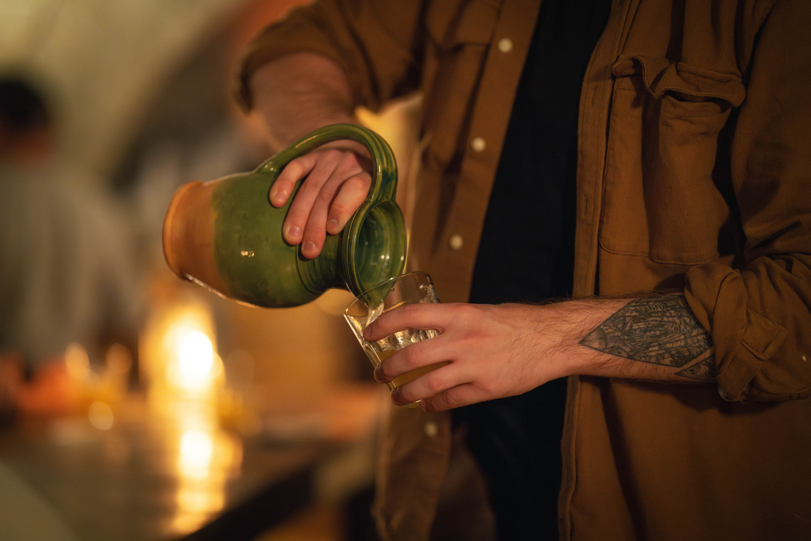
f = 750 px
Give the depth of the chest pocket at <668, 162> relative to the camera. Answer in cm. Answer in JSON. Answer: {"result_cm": 57.9}
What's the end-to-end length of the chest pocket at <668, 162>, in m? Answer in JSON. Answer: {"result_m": 0.160}
